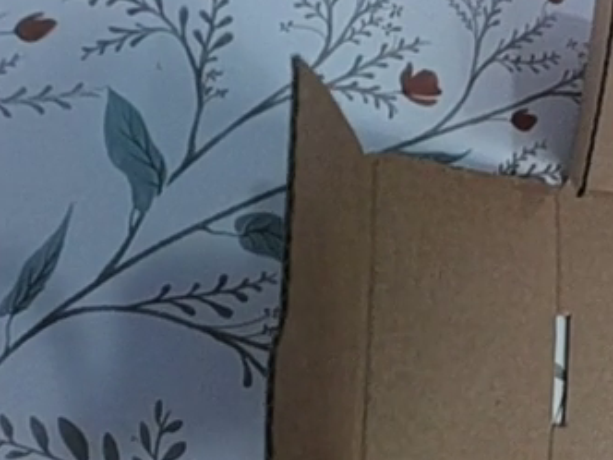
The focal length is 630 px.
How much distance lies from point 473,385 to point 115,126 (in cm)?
10.5

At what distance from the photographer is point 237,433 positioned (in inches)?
5.41

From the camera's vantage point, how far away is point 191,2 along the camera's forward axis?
0.146m

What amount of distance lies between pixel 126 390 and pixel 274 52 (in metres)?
0.087

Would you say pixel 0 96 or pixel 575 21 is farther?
pixel 575 21

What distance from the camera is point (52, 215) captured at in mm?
133

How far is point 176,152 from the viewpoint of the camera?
0.141 m

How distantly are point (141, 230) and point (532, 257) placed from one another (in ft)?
0.320

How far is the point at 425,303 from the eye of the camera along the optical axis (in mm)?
146

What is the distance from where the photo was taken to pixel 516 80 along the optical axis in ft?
0.538

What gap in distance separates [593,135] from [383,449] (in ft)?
0.316

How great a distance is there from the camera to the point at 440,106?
15.8cm

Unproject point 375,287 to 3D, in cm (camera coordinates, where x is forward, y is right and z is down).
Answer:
(14.3, 1.6, 1.3)

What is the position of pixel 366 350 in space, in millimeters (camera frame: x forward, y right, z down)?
(139, 13, 27)

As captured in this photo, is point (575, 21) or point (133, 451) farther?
point (575, 21)

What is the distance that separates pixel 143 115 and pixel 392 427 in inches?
3.64

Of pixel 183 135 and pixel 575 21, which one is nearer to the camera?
pixel 183 135

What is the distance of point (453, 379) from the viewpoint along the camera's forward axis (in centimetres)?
14.7

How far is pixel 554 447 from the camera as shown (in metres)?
0.153

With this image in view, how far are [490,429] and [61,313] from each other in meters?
0.107

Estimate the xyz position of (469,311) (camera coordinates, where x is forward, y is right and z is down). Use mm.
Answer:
(150, 40, 20)
